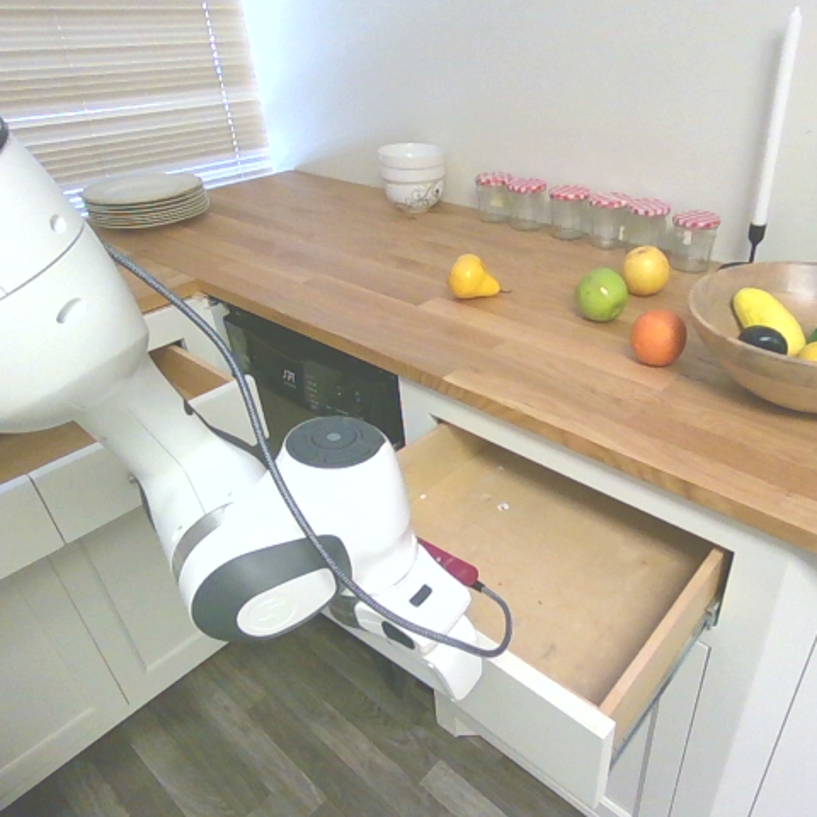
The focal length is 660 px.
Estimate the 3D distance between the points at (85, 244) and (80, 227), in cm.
0.8
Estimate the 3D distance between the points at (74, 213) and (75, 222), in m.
0.005
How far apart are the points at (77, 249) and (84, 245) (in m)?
0.006
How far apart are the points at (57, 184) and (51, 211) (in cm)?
2.1
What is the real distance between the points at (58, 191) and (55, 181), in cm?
0.7
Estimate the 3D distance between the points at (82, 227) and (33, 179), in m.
0.028
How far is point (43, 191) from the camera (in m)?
0.284
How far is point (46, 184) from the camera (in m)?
0.288
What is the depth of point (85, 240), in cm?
30.2
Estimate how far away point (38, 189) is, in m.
0.281
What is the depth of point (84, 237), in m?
0.302
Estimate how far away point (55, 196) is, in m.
0.291
